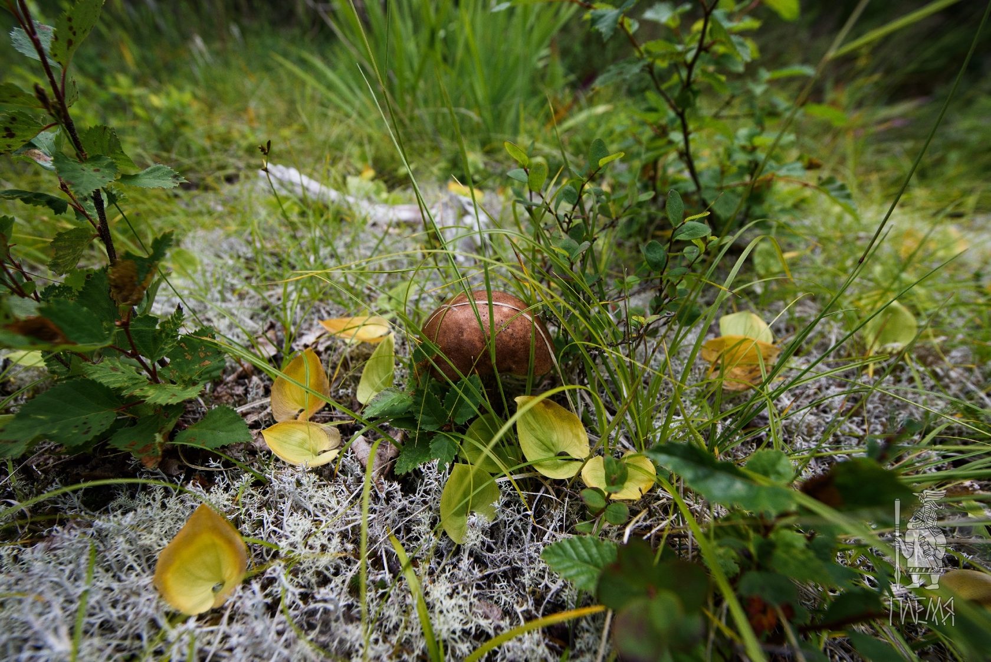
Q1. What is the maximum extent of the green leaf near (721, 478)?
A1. 1.9 in

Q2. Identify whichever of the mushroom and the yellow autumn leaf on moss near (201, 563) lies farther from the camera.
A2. the mushroom

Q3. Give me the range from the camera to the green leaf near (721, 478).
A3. 6.7 in

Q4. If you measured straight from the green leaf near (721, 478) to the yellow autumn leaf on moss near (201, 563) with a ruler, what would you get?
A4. 7.2 in

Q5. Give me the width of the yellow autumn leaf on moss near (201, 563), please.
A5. 1.1 in

